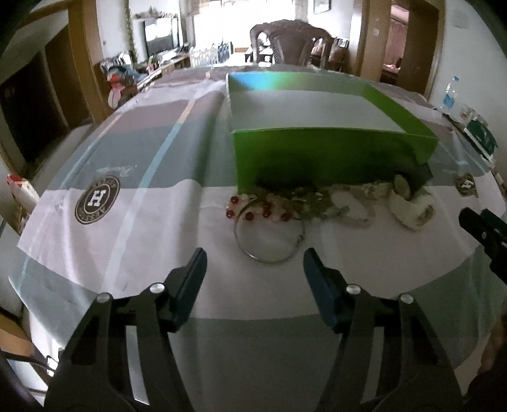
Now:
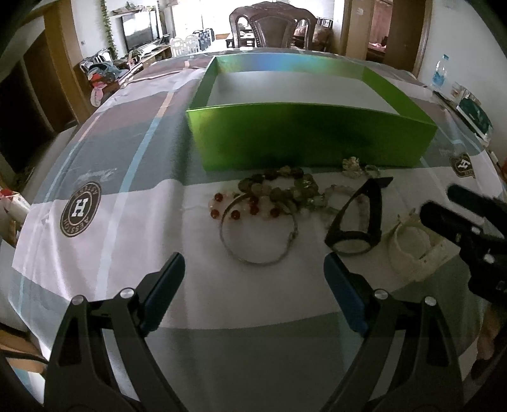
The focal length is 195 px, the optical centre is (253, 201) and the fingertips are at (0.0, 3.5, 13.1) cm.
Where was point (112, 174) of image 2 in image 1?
[132, 170]
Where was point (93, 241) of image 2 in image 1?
[108, 229]
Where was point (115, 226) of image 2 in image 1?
[132, 217]
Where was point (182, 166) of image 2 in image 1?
[201, 170]
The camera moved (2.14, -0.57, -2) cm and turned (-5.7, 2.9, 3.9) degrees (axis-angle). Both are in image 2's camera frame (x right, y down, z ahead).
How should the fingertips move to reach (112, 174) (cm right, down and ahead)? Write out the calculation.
In image 1: (132, 170)
Lens distortion: too large to triangulate
Depth by eye ≈ 19.8 cm
Right of the camera ≈ -17.8 cm
Down from the camera ≈ -3.4 cm
Offset = (right, down, depth) - fingertips = (-17.8, -3.4, 19.8) - (0.0, 3.5, 13.1) = (-17.8, -6.9, 6.7) cm
If I closed now, would that point be between the fingertips? no
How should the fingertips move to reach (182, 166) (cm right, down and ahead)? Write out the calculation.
In image 1: (201, 170)
Lens distortion: too large to triangulate
Depth by eye ≈ 19.4 cm
Right of the camera ≈ -7.4 cm
Down from the camera ≈ -3.6 cm
Offset = (right, down, depth) - fingertips = (-7.4, -3.6, 19.4) - (0.0, 3.5, 13.1) = (-7.4, -7.1, 6.3) cm
If I closed now, would that point be between the fingertips? no
